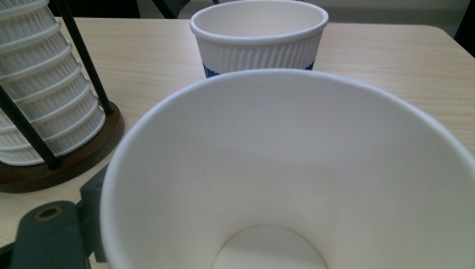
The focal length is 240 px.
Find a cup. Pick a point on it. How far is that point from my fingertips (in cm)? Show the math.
Where the fingertips would meet: pixel (256, 148), depth ≈ 11.2 cm
Cup: pixel (240, 47), depth ≈ 11.8 cm
Forward = object depth - fingertip depth = 11.8 - 11.2 = 0.6 cm
Right of the fingertips ≈ -0.7 cm
Down from the fingertips ≈ -4.8 cm
Total distance = sqrt(forward^2 + right^2 + down^2) = sqrt(0.6^2 + (-0.7)^2 + (-4.8)^2) = 4.9 cm
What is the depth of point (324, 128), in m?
0.085
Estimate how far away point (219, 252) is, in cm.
11.1
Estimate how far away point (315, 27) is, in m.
0.119
